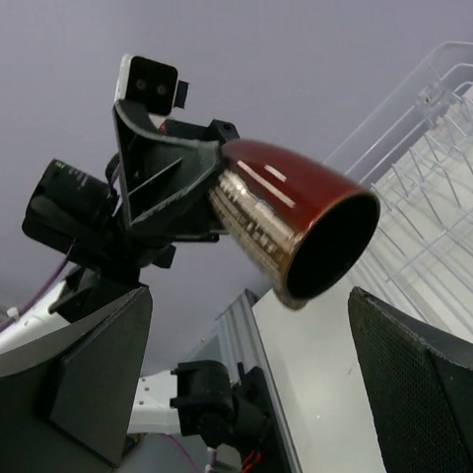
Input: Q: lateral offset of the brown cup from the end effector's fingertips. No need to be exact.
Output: right by 2 centimeters
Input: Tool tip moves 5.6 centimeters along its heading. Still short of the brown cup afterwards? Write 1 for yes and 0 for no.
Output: 0
